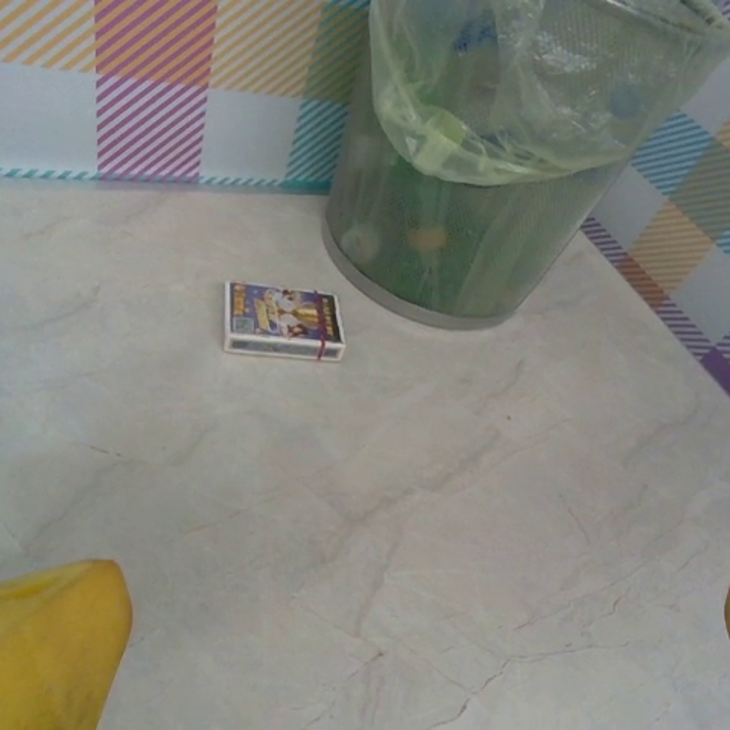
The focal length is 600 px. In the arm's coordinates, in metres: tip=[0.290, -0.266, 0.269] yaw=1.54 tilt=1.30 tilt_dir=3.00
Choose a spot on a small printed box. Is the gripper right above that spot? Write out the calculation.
Small printed box: pixel (283, 321)
Going straight down, the gripper lands: below the image
Offset right in the image ≈ -0.025 m
Offset up in the image ≈ 0.305 m
Image right, in the arm's axes = (cos(yaw), sin(yaw)) = (cos(1.54), sin(1.54)) = (0.031, 1.000)
Image up, in the arm's axes = (-sin(yaw), cos(yaw)) = (-1.000, 0.031)
Move = offset right × image right + offset up × image up = -0.025 × (0.031, 1.000) + 0.305 × (-1.000, 0.031) = (-0.306, -0.016) m
New position = tip + move = (0.290, -0.266) + (-0.306, -0.016) = (-0.016, -0.282) m
Distance to move = √((-0.306)² + (-0.016)²) = 0.306 m
Lined up (within 0.02 m)? 0.306 ≥ 0.02, so no
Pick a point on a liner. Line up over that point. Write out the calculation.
Liner: pixel (476, 137)
Going straight down, the gripper lands: below the image
Offset right in the image ≈ 0.059 m
Offset up in the image ≈ 0.347 m
Image right, in the arm's axes = (cos(yaw), sin(yaw)) = (cos(1.54), sin(1.54)) = (0.031, 1.000)
Image up, in the arm's axes = (-sin(yaw), cos(yaw)) = (-1.000, 0.031)
Move = offset right × image right + offset up × image up = 0.059 × (0.031, 1.000) + 0.347 × (-1.000, 0.031) = (-0.345, 0.070) m
New position = tip + move = (0.290, -0.266) + (-0.345, 0.070) = (-0.055, -0.196) m
Distance to move = √((-0.345)² + 0.070²) = 0.352 m
Lined up already (within 0.02 m)? 0.352 ≥ 0.02, so no
